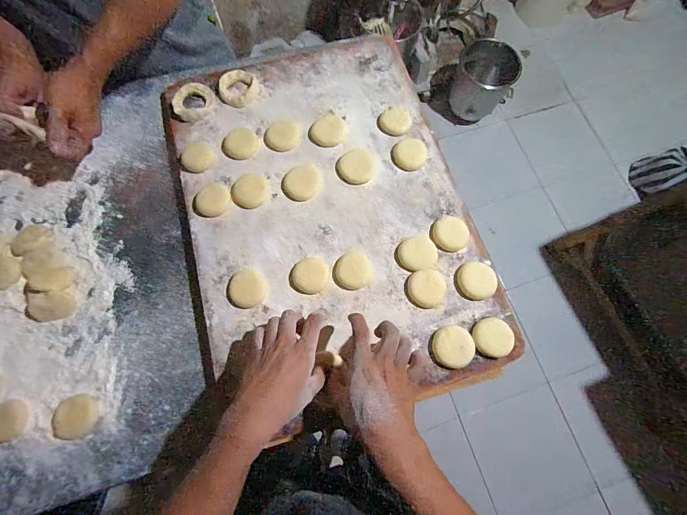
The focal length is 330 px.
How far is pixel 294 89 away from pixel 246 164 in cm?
17.0

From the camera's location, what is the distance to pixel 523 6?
1.883 meters

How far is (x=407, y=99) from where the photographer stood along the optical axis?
22.50 inches

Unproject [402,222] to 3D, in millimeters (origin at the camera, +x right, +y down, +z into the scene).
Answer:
(92, -54, 503)

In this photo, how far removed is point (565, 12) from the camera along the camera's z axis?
1.845 m

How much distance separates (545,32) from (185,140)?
2.324 meters

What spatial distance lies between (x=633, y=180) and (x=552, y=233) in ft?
1.610

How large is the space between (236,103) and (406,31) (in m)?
1.280

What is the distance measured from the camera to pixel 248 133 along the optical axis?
1.801ft

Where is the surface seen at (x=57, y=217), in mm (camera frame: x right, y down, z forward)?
(-458, -64, 524)

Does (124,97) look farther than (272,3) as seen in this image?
No

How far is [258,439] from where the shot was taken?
33.8cm

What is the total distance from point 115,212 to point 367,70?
495 mm

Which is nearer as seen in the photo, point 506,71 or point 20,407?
point 20,407

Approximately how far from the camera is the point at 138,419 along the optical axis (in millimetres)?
440

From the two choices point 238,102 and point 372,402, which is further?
point 238,102

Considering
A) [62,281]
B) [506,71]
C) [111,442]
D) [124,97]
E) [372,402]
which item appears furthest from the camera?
[506,71]

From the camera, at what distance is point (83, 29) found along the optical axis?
19.38 inches

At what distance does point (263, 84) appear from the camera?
0.577 m

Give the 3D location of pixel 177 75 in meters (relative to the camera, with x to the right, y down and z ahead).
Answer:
(-0.315, -0.345, 0.620)

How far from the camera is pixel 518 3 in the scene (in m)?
1.881

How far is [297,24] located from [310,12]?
0.088 metres

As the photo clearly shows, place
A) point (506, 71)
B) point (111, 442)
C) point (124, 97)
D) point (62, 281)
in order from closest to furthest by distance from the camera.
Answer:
point (111, 442) → point (62, 281) → point (124, 97) → point (506, 71)
